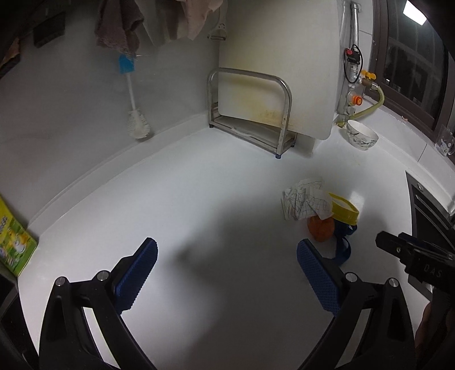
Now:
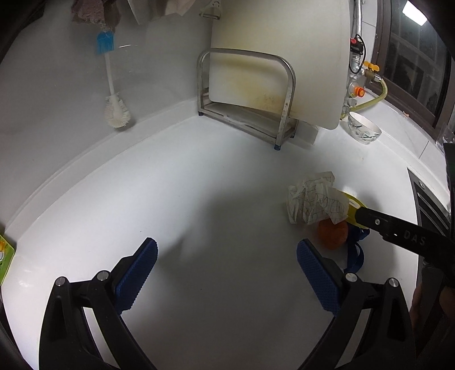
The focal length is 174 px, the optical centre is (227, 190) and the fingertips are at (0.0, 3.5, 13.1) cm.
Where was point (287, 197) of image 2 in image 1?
[283, 198]
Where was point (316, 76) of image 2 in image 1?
[309, 93]
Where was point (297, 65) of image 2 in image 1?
[293, 82]
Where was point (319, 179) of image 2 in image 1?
[310, 183]
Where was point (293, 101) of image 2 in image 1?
[290, 116]
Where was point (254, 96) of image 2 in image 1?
[257, 111]
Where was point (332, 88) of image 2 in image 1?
[323, 103]
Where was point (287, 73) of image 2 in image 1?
[284, 92]
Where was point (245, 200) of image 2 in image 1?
[248, 202]
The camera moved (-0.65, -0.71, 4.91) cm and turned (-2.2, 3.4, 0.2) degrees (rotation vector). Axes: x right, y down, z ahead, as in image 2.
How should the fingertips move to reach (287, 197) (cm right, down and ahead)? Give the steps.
In image 1: (283, 198)
Lens distortion: small
Without the rotation = (283, 198) rotated by (2.2, -3.4, -0.2) degrees = (272, 191)
Shift in x = 272 - 287 = -15 px
Pixels from centre = 272 - 227 = 45 px
Depth = (focal length * move right - pixels from centre * move ahead) / shift = (174 * (-0.65) - 45 * 4.91) / (-15) = (-113.1 - 220.95) / (-15) = -334.05 / (-15) = 22.3 cm
Right of the camera ≈ 8.0 cm
Down from the camera ≈ 0.8 cm
From the fingertips = (right, down, depth) - fingertips = (8.0, 0.8, 22.3) - (0.0, 3.5, 13.1) = (8.0, -2.7, 9.2) cm
Between the fingers? no
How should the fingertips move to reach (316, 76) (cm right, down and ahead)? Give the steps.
In image 1: (309, 93)
Lens distortion: too large to triangulate
Estimated depth ≈ 19.7 cm
Right of the camera ≈ 13.4 cm
Down from the camera ≈ -17.4 cm
From the fingertips = (right, down, depth) - fingertips = (13.4, -17.4, 19.7) - (0.0, 3.5, 13.1) = (13.4, -20.9, 6.6) cm
Between the fingers? no
